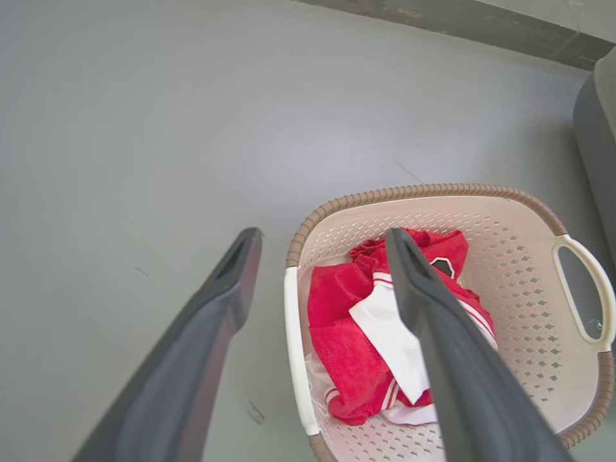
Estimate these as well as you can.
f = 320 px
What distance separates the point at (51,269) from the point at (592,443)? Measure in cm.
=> 69.3 cm
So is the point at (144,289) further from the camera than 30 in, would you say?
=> no
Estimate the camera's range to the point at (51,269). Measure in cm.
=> 33.0 cm
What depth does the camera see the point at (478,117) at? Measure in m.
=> 0.539 m
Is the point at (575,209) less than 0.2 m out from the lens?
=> no
